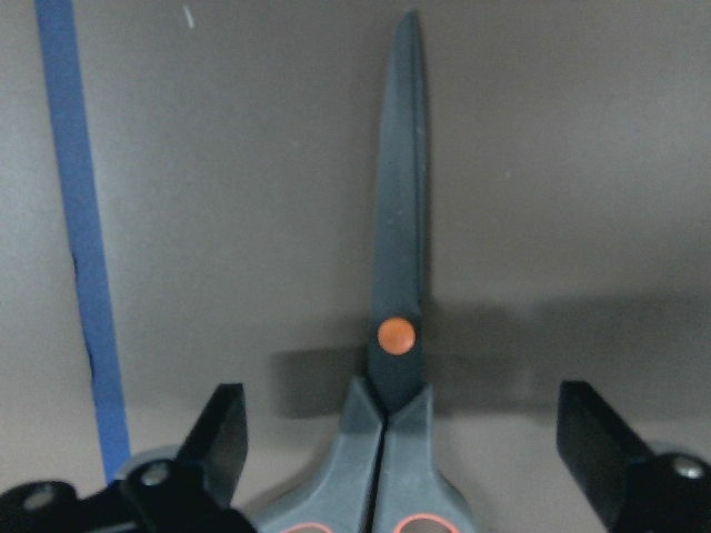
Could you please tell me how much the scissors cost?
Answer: Sorry, the photo can't tell me that.
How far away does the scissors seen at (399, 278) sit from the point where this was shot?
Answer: 14 centimeters
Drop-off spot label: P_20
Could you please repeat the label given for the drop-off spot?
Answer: P_20
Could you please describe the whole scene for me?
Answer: A pair of dark scissors with grey handles and an orange pivot lies on a plain greyish-brown surface, between two black gripper fingers at the bottom corners. A strip of blue tape runs down the left side. A soft, dark shadow stretches across the surface behind the scissors.
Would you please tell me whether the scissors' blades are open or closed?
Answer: They are closed.
